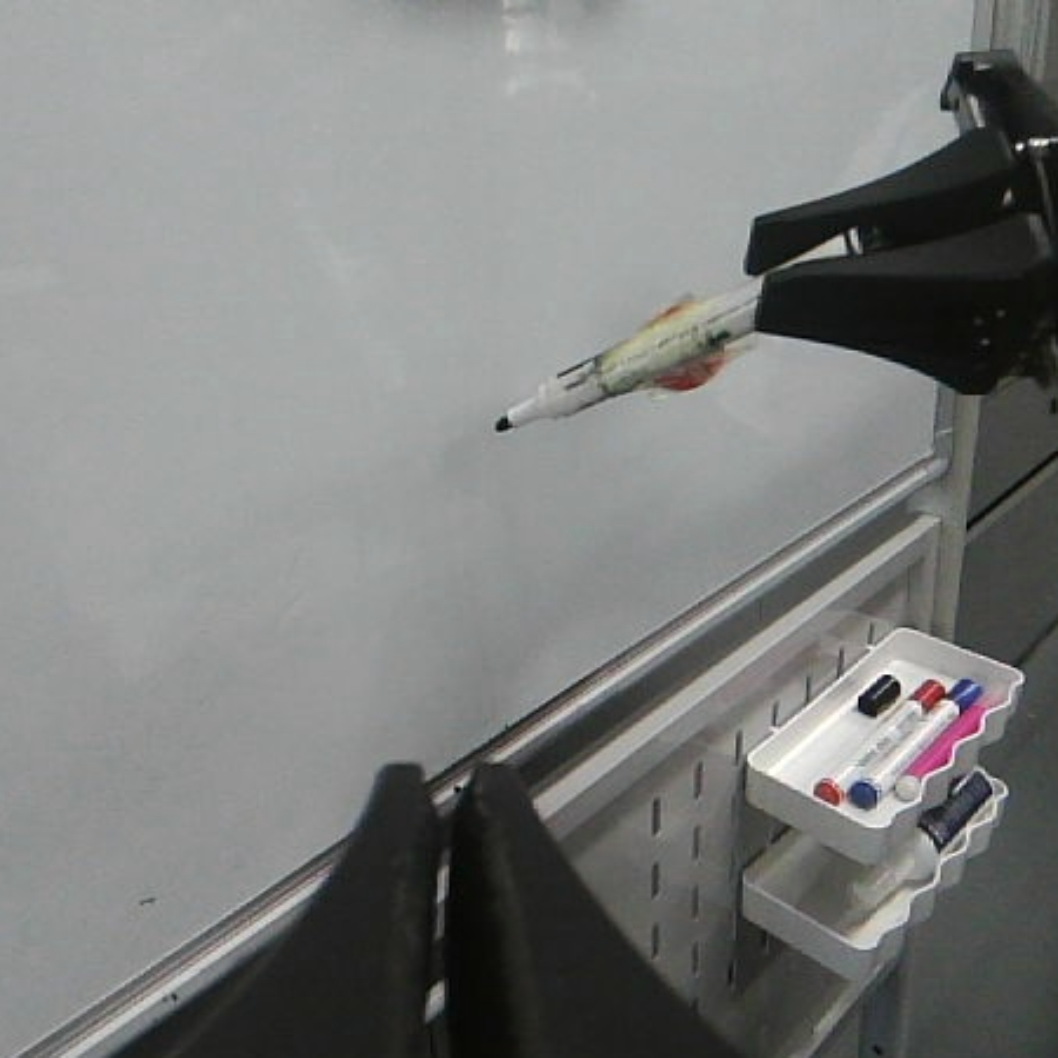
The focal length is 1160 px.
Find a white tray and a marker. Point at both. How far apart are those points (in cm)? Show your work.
White tray: at (828, 730), depth ≈ 71.1 cm
Marker: at (871, 788), depth ≈ 65.3 cm
Difference in the image plane ≈ 2.2 cm
Depth difference = 71.1 − 65.3 = 5.8 cm
Distance = √(difference in the image plane² + depth difference²) = √(2.2² + 5.8²) = 6.2 cm
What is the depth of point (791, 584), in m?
0.654
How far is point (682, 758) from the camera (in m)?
0.614
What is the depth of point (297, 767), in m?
0.403
